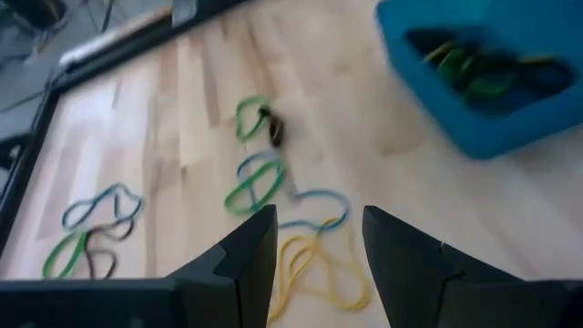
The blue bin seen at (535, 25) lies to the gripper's right.
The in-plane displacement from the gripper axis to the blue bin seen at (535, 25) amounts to 210 millimeters to the right and 85 millimeters up.
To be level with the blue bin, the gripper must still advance 200 millimeters.
